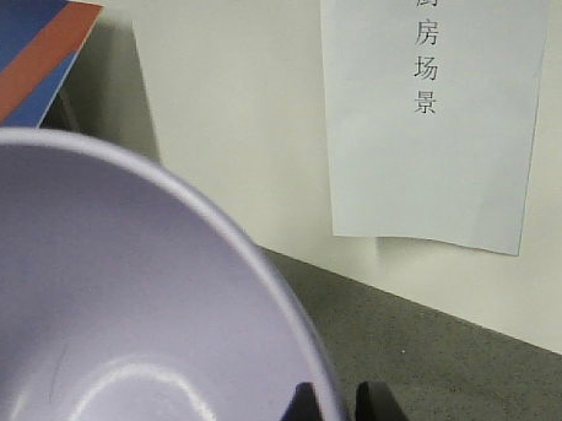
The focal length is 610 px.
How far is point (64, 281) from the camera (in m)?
0.152
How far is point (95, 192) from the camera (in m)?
0.128
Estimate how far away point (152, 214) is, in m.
0.132
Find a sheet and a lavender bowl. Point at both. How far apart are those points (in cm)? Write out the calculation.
Sheet: at (432, 117), depth ≈ 58.6 cm
Lavender bowl: at (102, 406), depth ≈ 16.1 cm
Difference in the image plane ≈ 23.6 cm
Depth difference = 58.6 - 16.1 = 42.5 cm
Distance = √(difference in the image plane² + depth difference²) = √(23.6² + 42.5²) = 48.6 cm
